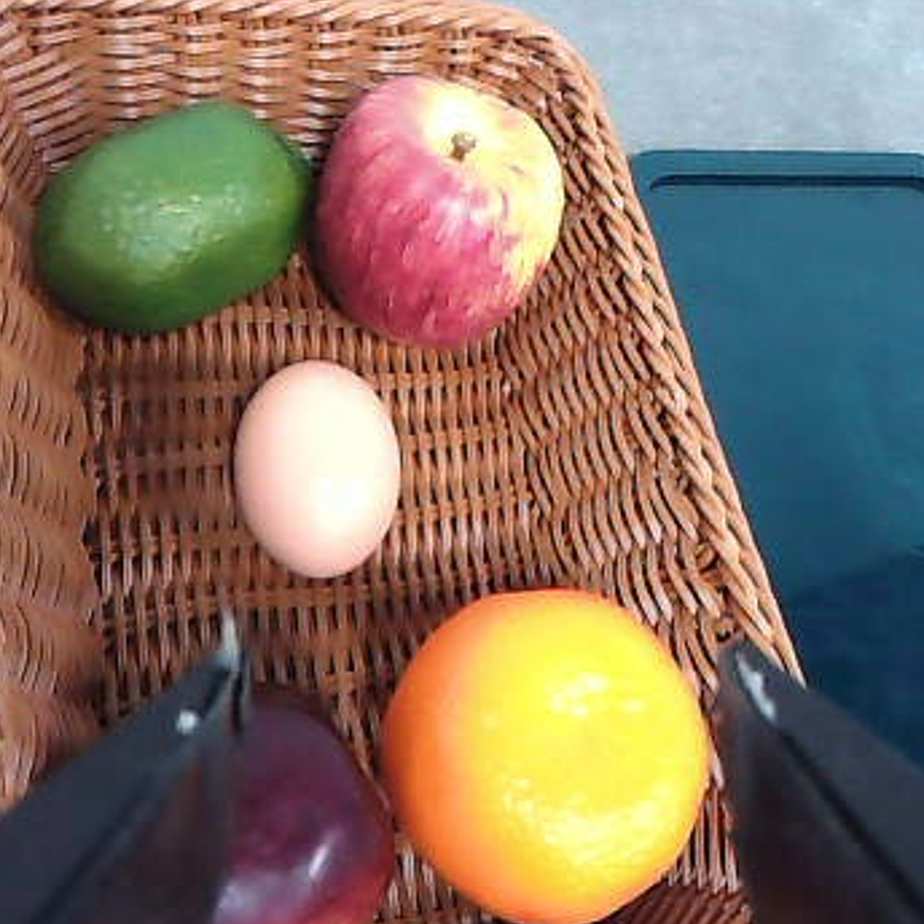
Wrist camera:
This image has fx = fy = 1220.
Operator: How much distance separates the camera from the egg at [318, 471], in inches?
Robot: 12 in
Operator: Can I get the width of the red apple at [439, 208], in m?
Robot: 0.07 m
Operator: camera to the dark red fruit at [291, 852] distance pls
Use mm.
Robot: 248 mm
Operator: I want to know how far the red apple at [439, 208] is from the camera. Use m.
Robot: 0.33 m
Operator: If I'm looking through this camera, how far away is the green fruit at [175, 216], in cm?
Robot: 32 cm
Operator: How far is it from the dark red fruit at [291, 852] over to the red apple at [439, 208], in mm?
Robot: 165 mm
